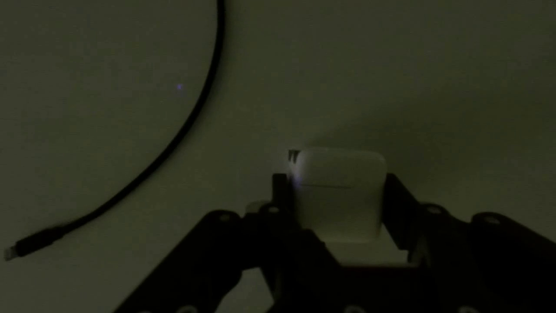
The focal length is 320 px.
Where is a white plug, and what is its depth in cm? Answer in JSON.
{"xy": [341, 169], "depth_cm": 14.2}
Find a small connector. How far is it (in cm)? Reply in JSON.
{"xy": [38, 241], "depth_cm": 16.4}
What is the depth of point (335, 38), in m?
0.174
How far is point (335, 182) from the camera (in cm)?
14.2
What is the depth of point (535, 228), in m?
0.215
